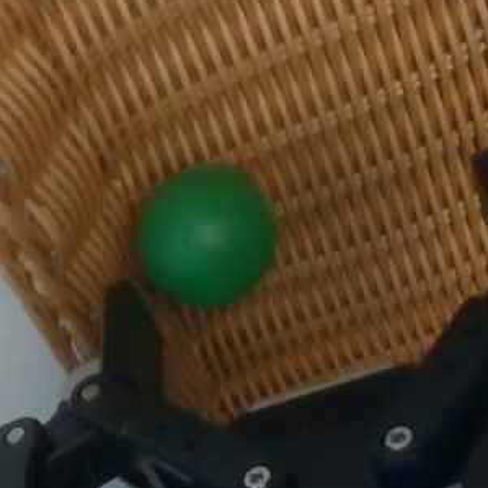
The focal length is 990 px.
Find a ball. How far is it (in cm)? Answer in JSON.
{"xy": [206, 235], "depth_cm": 30.9}
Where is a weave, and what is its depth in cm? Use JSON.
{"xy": [377, 111], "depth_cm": 32.1}
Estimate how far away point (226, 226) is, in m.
0.309
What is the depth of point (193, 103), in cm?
31.4
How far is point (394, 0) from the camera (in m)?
0.302
